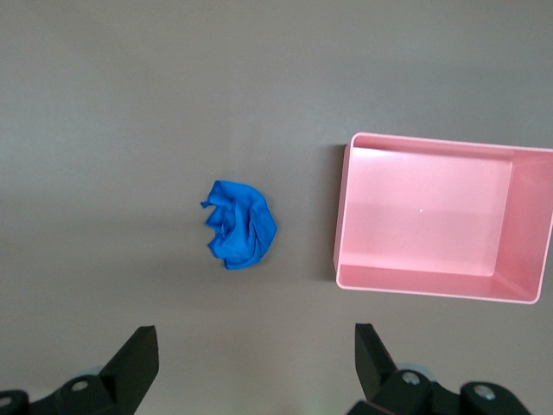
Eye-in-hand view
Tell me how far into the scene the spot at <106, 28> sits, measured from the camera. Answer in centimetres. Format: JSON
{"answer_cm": 57.7}
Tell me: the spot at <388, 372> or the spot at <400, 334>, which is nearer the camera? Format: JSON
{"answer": "spot at <388, 372>"}
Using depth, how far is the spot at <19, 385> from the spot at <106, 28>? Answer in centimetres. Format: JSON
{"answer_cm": 71.3}
